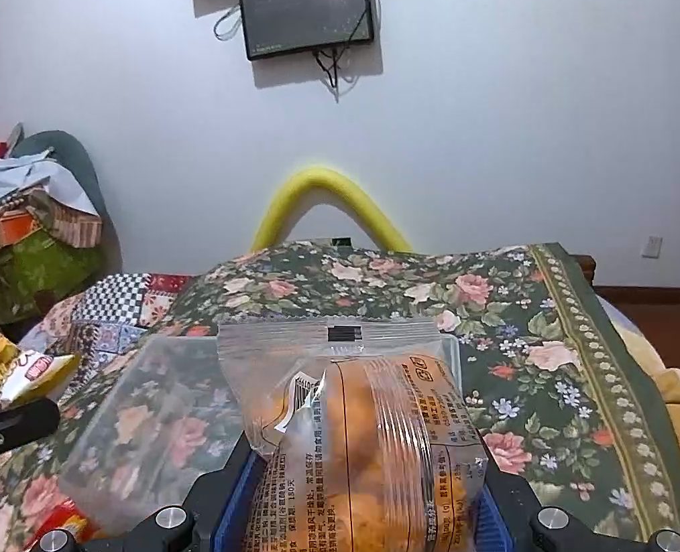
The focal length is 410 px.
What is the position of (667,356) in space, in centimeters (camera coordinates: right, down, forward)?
(114.2, 23.2, 109.4)

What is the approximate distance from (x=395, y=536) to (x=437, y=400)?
0.120 feet

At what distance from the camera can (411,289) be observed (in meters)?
0.527

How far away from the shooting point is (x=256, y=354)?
114 mm

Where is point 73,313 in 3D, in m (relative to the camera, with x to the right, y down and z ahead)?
(-0.682, 0.071, 0.900)

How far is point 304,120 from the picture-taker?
128.3 cm

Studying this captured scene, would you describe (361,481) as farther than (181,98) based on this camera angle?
No

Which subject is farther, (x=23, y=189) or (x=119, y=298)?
(x=23, y=189)

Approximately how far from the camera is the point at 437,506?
8.0 cm

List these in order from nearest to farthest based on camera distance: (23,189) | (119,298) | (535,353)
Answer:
(535,353) → (119,298) → (23,189)

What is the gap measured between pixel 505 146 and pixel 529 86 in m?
0.221

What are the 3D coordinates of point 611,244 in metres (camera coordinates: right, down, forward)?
(1.004, -0.155, 1.306)

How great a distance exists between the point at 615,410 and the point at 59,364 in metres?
0.379

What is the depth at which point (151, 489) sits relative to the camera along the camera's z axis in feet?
0.890

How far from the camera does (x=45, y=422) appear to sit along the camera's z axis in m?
0.146

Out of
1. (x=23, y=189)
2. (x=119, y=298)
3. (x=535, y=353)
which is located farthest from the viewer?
(x=23, y=189)

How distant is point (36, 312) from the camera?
1.194m

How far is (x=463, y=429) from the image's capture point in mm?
93

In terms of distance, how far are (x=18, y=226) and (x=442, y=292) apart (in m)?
1.429

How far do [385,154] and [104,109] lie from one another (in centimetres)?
107.1

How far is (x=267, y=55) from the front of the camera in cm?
113.5

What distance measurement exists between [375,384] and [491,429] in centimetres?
23.4

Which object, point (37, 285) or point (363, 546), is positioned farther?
point (37, 285)
